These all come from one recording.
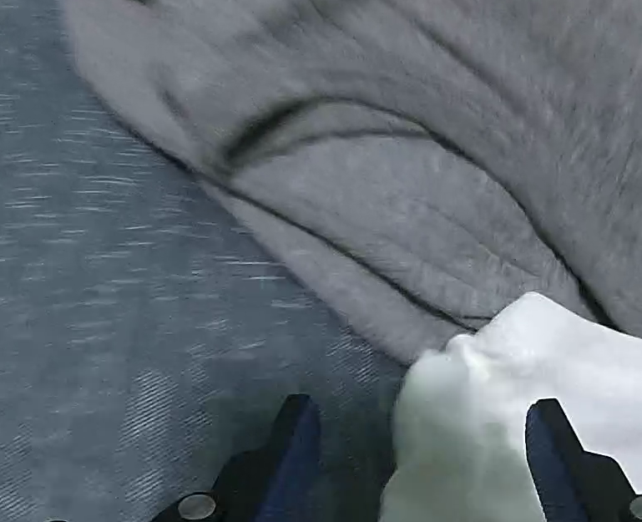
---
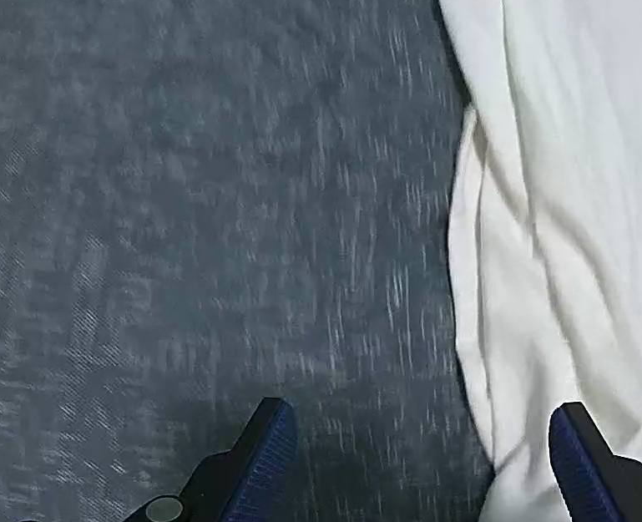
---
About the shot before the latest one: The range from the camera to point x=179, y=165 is 20cm.
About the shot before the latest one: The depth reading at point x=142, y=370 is 16cm.
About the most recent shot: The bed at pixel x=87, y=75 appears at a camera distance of 23cm.
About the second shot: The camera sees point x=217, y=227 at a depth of 22cm.
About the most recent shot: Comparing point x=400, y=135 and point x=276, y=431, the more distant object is point x=400, y=135.
